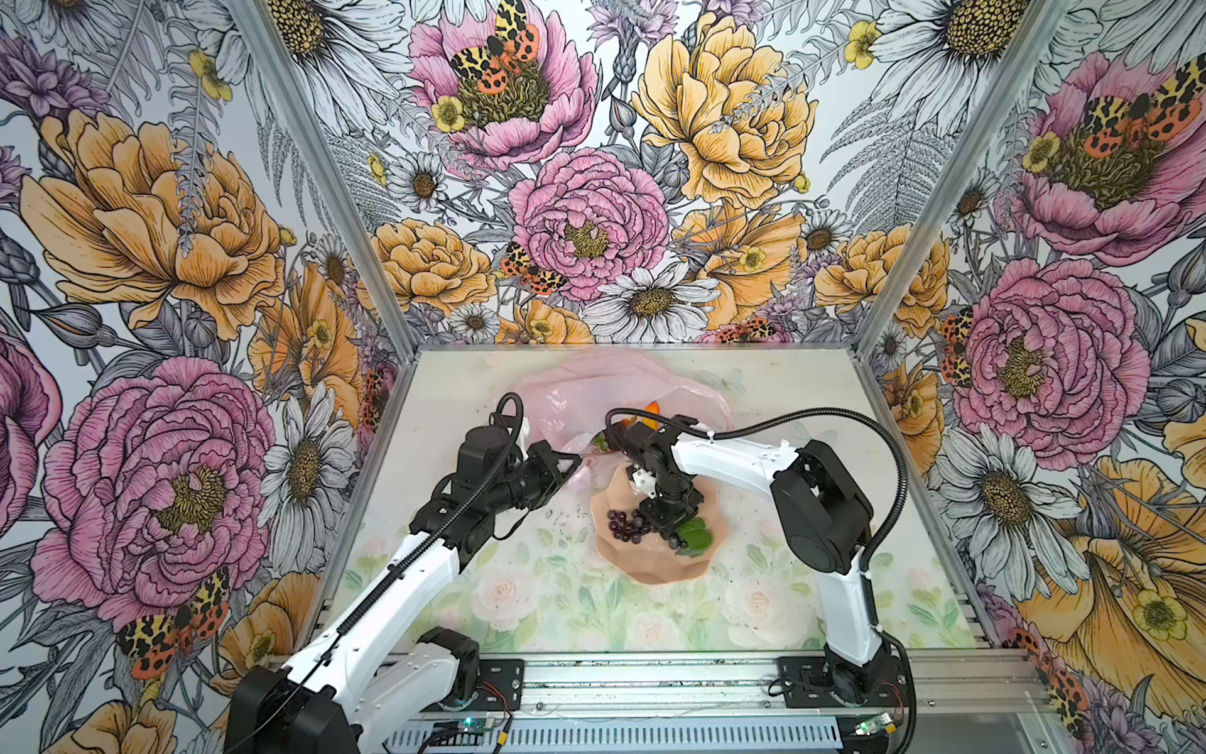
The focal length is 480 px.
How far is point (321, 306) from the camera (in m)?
0.92
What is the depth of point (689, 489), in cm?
79.8
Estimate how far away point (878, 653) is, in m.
0.65
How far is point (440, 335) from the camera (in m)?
1.27
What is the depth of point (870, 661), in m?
0.64
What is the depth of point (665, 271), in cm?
111.8
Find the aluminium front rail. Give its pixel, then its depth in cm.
(560, 695), 74.8 cm
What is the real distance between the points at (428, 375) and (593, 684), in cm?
80.1
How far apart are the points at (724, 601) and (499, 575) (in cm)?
40.6
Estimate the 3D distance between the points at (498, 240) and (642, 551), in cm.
72.2
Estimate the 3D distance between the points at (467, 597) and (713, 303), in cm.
84.4
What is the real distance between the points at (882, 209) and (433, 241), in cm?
96.8
